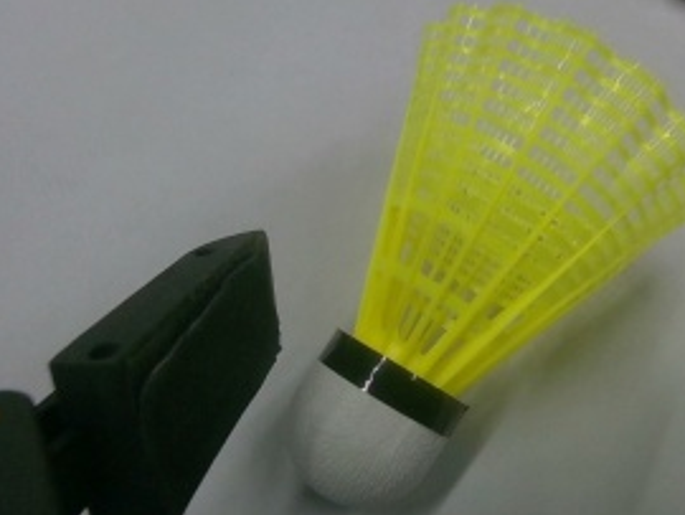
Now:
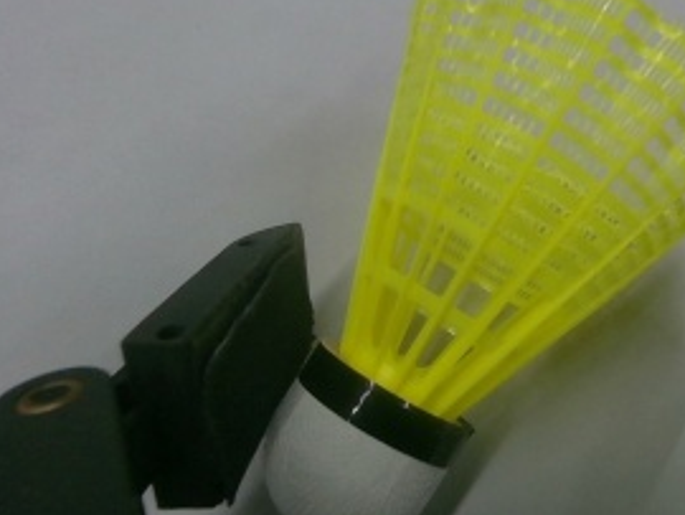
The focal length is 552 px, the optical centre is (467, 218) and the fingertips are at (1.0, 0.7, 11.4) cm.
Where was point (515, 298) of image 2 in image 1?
[501, 286]
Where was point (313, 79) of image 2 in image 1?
[331, 120]
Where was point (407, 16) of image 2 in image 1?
[415, 65]
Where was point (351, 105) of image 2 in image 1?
[365, 141]
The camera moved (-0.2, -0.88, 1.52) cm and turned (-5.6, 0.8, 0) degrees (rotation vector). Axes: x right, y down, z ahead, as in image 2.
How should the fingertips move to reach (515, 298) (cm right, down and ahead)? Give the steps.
Same point in image 1: (501, 286)
Lens distortion: small
With the camera's turn undone = (501, 286) rotated by (5.6, -0.8, 0) degrees = (493, 232)
Shift in y = 232 - 298 = -66 px
Pixels from centre = 232 - 218 = 14 px
Depth = (focal length * move down - pixels from centre * move ahead) / shift = (552 * (-0.88) - 14 * 1.52) / (-66) = (-485.76 - 21.28) / (-66) = -507.04 / (-66) = 7.7 cm
Right of the camera = (x - centre x) * depth / focal length = (515 - 467) * 7.7 / 552 = 0.7 cm
Down from the camera = (y - centre y) * depth / focal length = (298 - 218) * 7.7 / 552 = 1.1 cm
Offset = (right, down, depth) - fingertips = (0.7, 1.1, 7.7) - (1.0, 0.7, 11.4) = (-0.3, 0.4, -3.7) cm
Between the fingers? maybe
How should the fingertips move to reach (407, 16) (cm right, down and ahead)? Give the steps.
Same point in image 1: (415, 65)
Lens distortion: small
With the camera's turn undone = (415, 65) rotated by (5.6, -0.8, 0) degrees = (405, 5)
Shift in y = 5 - 16 = -11 px
Pixels from centre = 5 - 218 = -213 px
Depth = (focal length * move down - pixels from centre * move ahead) / shift = (552 * (-0.88) - (-213) * 1.52) / (-11) = (-485.76 - (-323.76)) / (-11) = -162 / (-11) = 14.7 cm
Right of the camera = (x - centre x) * depth / focal length = (407 - 467) * 14.7 / 552 = -1.6 cm
Down from the camera = (y - centre y) * depth / focal length = (16 - 218) * 14.7 / 552 = -5.4 cm
Offset = (right, down, depth) - fingertips = (-1.6, -5.4, 14.7) - (1.0, 0.7, 11.4) = (-2.6, -6.1, 3.3) cm
Between the fingers? no
